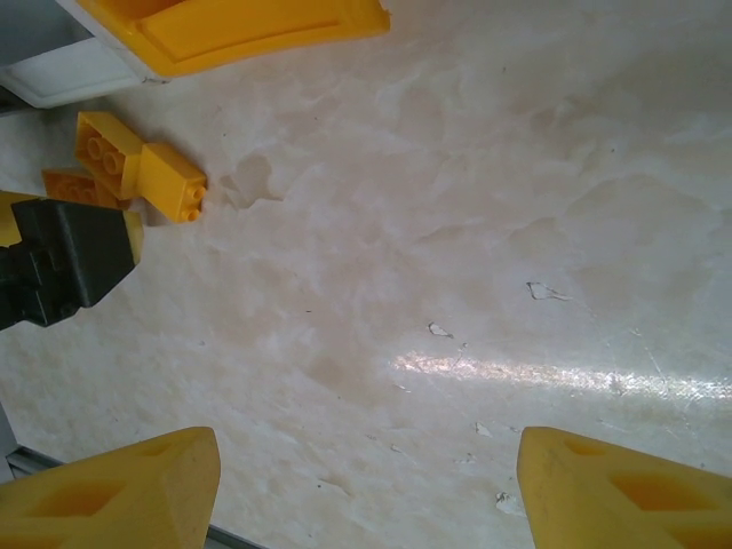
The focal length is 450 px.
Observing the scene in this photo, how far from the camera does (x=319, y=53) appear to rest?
0.202 meters

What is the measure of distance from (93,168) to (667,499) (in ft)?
1.040

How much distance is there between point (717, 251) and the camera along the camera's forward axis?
0.495 ft

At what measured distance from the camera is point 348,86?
200 mm

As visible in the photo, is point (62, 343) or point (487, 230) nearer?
point (487, 230)

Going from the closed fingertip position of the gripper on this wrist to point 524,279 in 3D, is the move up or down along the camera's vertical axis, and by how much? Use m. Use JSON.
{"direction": "up", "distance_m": 0.035}

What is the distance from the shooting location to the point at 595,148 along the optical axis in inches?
6.29

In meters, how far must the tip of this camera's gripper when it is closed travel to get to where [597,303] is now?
0.124

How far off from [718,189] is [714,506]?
0.405 feet

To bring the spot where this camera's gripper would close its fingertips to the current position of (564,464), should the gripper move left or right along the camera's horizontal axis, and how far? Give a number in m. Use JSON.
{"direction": "right", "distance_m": 0.032}

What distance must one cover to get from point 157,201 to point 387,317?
15.6 cm

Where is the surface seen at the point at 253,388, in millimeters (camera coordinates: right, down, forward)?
(-75, 73, 300)

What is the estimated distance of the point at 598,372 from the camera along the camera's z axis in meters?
0.183

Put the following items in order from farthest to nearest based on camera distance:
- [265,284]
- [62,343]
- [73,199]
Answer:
1. [62,343]
2. [73,199]
3. [265,284]

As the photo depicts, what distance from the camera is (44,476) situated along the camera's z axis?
0.229 feet

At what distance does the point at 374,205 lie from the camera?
212 millimetres

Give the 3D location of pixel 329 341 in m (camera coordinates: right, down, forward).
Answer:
(-0.020, 0.035, 0.252)

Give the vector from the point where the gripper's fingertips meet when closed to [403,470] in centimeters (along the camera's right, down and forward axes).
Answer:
(2.0, 7.3, 16.1)

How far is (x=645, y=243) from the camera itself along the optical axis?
0.528ft

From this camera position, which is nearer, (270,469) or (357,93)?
(357,93)

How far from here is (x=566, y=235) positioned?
0.174 meters

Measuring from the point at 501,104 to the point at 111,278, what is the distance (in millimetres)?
226

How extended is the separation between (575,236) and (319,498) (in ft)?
0.774

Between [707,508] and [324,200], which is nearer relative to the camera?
[707,508]

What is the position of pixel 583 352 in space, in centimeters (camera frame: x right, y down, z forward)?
(8.9, 3.0, 18.4)

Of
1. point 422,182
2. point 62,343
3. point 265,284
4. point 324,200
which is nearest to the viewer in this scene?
point 422,182

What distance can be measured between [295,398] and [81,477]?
21.6 centimetres
